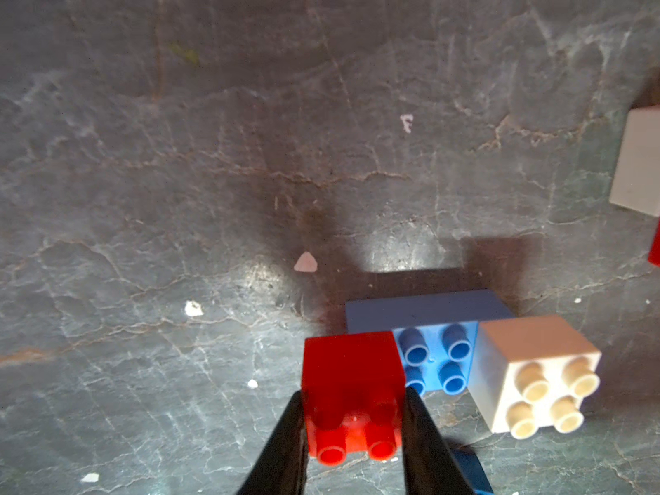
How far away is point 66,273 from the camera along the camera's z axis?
0.109m

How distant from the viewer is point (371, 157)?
9.5 cm

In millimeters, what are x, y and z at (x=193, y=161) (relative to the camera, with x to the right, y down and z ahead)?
(-44, -26, 94)

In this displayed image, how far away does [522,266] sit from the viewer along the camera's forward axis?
0.368 feet

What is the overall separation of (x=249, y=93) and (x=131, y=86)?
0.033 m

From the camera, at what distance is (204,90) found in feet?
0.285

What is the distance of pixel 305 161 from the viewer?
9.5 cm

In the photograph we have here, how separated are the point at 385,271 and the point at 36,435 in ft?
0.571

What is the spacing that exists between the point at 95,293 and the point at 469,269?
0.478 ft

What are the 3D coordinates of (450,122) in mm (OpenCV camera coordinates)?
(41, -39, 91)

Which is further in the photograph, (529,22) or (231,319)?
(231,319)

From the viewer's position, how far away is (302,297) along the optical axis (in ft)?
0.379

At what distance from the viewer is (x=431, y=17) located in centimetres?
7.9

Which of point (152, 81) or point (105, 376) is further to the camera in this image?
point (105, 376)

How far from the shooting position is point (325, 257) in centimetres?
10.9

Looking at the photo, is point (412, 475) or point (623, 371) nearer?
point (412, 475)

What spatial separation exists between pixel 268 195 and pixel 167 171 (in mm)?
32

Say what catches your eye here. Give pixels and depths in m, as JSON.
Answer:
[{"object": "long blue brick", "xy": [431, 355], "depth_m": 0.103}, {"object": "red brick", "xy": [353, 368], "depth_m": 0.086}]
